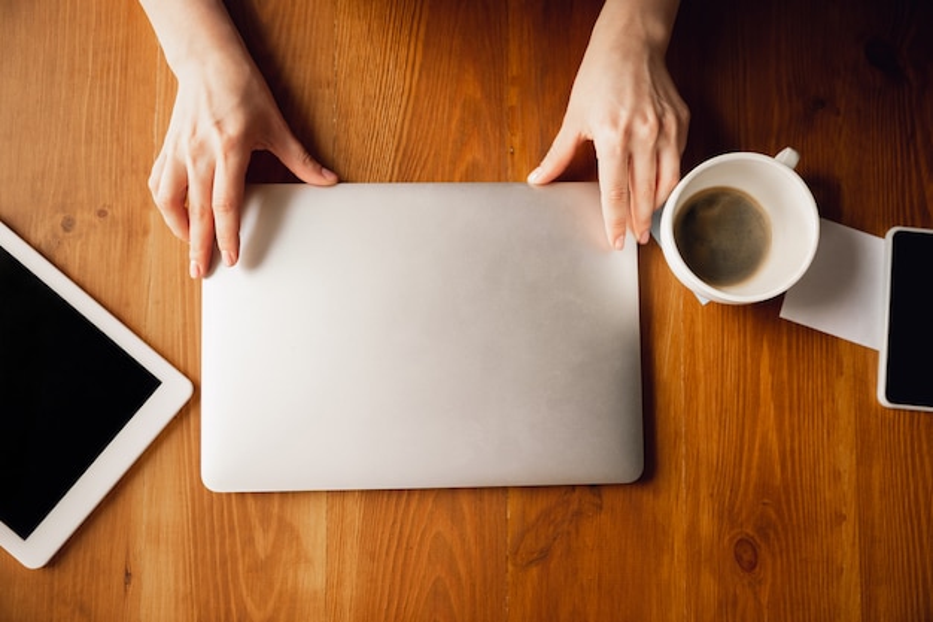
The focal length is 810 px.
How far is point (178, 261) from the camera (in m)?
0.578
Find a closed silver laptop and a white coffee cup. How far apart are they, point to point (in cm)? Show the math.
Closed silver laptop: pixel (422, 342), depth ≈ 54.3 cm
White coffee cup: pixel (777, 211), depth ≈ 54.2 cm
Gap in the image plane ≈ 25.4 cm
Depth gap = 54.3 - 54.2 = 0.1 cm
Total distance = sqrt(gap in the image plane^2 + depth gap^2) = sqrt(25.4^2 + 0.1^2) = 25.4 cm
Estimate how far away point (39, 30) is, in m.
0.590
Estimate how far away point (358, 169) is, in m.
0.584
